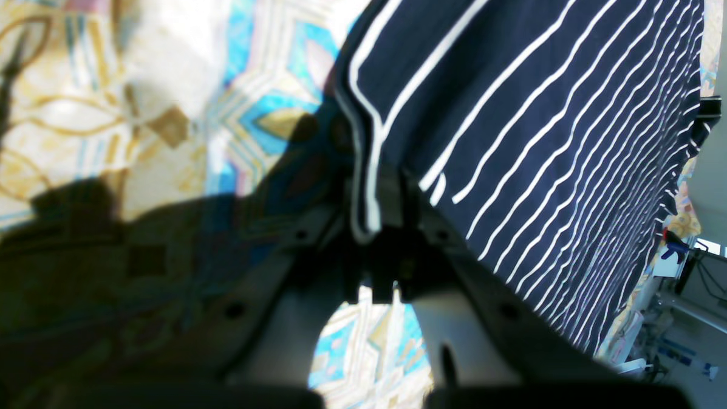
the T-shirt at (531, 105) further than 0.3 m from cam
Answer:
No.
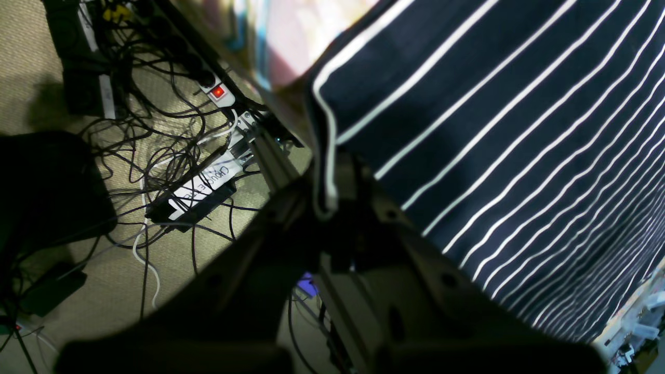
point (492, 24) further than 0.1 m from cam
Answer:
Yes.
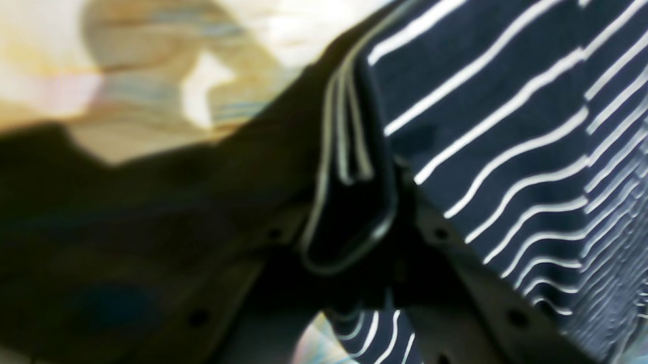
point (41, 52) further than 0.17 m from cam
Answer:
No.
